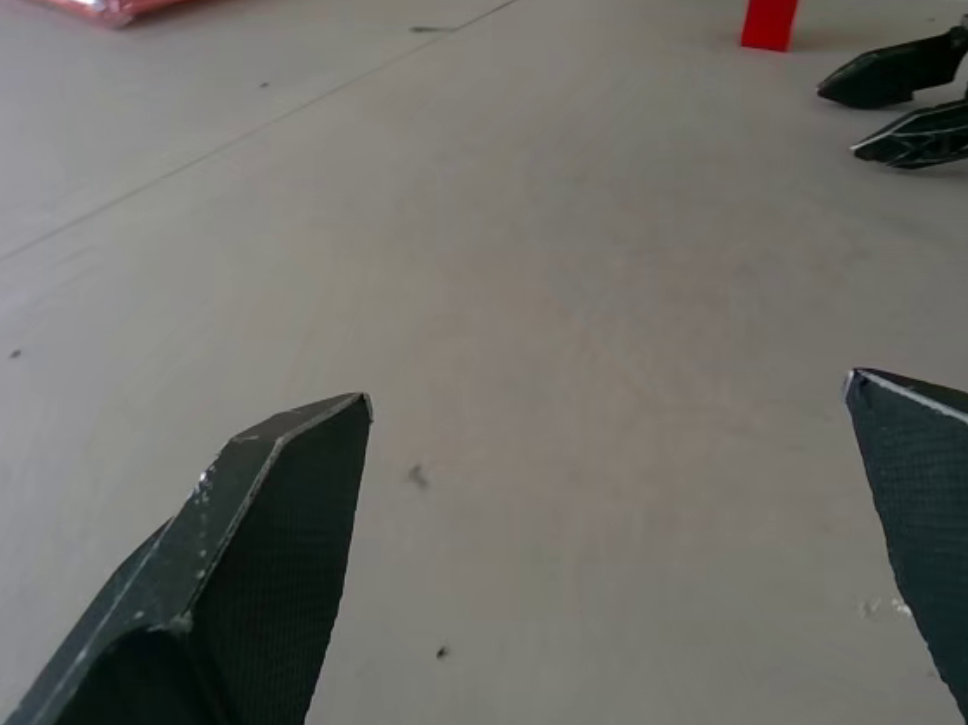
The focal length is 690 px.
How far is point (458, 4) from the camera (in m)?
0.465
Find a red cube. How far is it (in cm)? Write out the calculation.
Location: (773, 7)
Endpoints: (746, 4), (796, 14)
Size in pixels = √((796 − 746)² + (14 − 4)²) = 51 px
Real size ≈ 3.1 cm
Depth = focal length × real size ÷ size in pixels = 690 × 3.1 ÷ 51 = 41.9 cm
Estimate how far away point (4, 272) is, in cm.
24.5
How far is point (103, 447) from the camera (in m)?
0.191
